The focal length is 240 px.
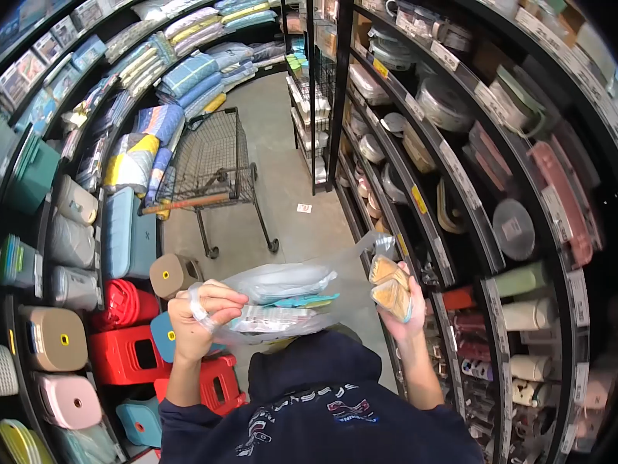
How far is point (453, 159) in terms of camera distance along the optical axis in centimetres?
48.5

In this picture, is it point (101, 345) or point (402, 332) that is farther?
point (101, 345)

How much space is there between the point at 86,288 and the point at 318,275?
4.145 ft

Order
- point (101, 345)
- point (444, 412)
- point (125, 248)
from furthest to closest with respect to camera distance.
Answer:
point (125, 248)
point (101, 345)
point (444, 412)

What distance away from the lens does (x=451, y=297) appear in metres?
0.66

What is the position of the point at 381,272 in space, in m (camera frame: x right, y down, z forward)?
(0.117, 0.064, 0.367)

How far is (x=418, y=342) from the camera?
1.230 feet

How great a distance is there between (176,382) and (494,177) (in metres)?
0.75

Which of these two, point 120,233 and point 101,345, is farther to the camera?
point 120,233

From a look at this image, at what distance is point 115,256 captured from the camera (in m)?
1.16

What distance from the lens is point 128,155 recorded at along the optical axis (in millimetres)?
1427

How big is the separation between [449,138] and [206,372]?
4.882 ft

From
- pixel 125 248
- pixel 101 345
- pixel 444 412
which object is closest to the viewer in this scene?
pixel 444 412

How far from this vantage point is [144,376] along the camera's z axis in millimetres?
865

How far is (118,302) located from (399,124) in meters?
1.70

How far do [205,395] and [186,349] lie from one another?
1041mm

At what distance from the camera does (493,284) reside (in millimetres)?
430

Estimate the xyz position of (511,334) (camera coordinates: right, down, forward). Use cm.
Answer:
(50.2, 24.2, 37.8)

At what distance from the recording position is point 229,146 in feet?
5.26

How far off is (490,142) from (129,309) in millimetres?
1753

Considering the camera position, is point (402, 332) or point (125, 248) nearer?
point (402, 332)

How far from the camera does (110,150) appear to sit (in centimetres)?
131.2

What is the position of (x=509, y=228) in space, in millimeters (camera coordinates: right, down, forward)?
(412, -13, 358)
